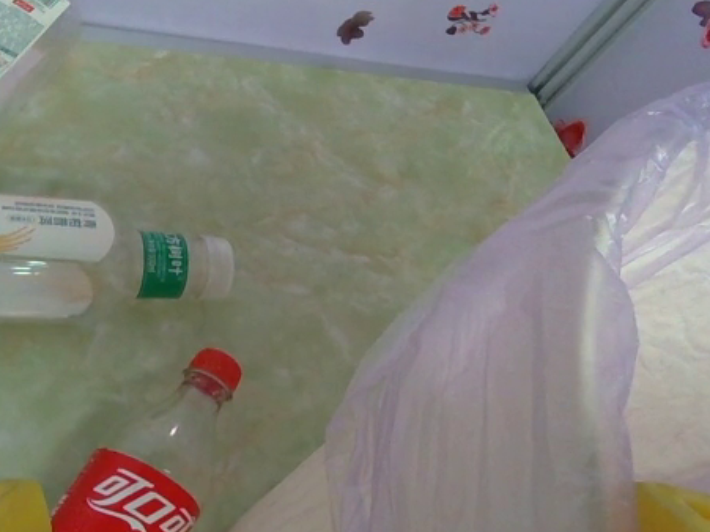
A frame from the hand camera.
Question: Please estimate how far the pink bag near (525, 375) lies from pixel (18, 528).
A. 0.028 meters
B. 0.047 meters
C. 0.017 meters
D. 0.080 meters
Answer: D. 0.080 meters

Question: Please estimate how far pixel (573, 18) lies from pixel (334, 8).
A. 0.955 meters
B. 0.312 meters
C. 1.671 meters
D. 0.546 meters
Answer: B. 0.312 meters

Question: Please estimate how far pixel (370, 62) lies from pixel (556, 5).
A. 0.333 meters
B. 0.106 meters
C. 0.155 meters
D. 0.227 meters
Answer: D. 0.227 meters

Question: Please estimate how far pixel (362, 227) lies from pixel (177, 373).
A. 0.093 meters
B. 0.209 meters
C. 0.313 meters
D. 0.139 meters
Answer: B. 0.209 meters

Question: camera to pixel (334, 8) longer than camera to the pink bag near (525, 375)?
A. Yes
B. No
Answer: A. Yes

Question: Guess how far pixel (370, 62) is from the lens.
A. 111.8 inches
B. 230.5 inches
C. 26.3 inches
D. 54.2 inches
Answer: C. 26.3 inches

